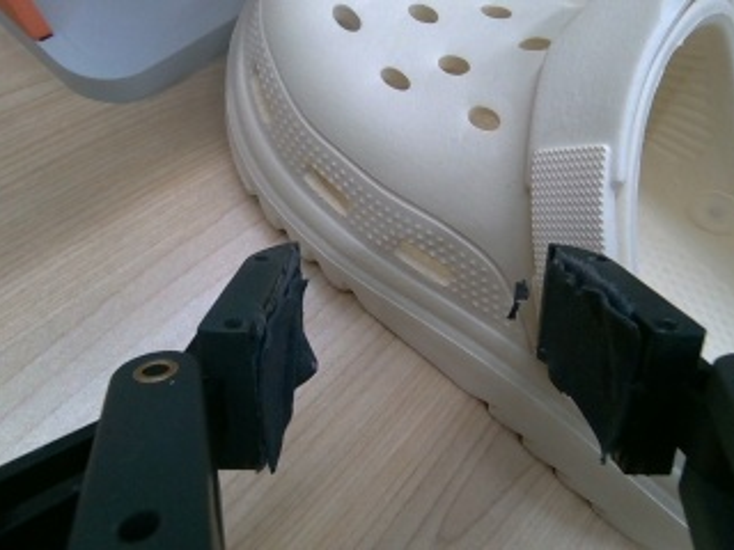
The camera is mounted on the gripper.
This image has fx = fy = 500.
Input: Of the spot at pixel (636, 33) and the spot at pixel (177, 209), which has the smaller depth? Tell me briefly.
Output: I'd say the spot at pixel (636, 33).
Input: Tell me how far into the scene the spot at pixel (262, 24) sits, measured from the camera. Round it. Tell me briefly.
Output: It's about 15 centimetres away.
Input: Checking: how far is the spot at pixel (122, 21) from my camera right now? Round it. Tell me briefly.
Output: The spot at pixel (122, 21) sits about 19 centimetres away.
